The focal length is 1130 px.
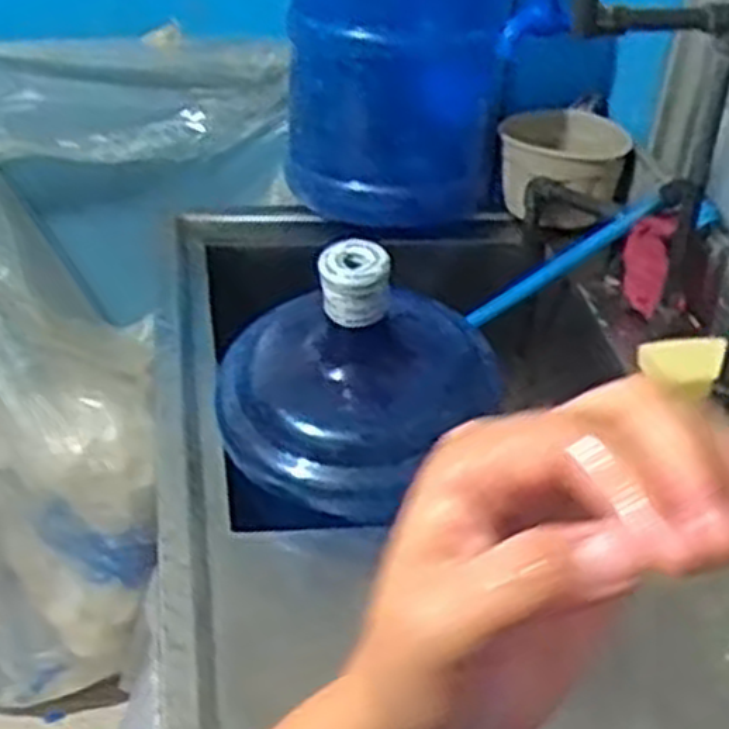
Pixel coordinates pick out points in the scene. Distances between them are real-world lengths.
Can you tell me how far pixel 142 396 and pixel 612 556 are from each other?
135.4 cm

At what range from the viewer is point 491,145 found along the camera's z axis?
152.6cm

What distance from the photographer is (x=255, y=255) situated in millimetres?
1412

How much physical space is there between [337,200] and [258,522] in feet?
1.803

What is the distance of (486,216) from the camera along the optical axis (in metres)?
1.436

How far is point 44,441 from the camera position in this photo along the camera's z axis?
152.3 centimetres

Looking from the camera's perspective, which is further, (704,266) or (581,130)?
(581,130)

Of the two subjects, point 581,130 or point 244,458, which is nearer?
point 244,458

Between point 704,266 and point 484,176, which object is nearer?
point 704,266

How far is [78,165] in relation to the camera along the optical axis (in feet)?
4.934

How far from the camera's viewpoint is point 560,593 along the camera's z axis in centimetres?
24.7

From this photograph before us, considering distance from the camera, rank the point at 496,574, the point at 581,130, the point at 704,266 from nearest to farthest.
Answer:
the point at 496,574, the point at 704,266, the point at 581,130

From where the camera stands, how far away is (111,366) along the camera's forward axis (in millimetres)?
1537

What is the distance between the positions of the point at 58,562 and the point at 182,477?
695 mm

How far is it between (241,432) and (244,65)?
665 millimetres

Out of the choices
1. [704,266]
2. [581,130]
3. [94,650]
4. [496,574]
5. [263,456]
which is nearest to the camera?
[496,574]

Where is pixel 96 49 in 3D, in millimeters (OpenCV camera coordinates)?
(-331, -389, 1420)

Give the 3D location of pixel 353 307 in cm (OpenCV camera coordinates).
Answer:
(-0.9, -4.7, 93.1)

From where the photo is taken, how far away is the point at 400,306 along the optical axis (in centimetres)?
98.7

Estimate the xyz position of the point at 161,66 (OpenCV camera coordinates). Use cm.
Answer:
(-25.4, -37.3, 143.6)

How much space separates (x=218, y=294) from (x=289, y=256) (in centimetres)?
13.0

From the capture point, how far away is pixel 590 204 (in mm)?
1369

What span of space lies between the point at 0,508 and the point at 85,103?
571 millimetres
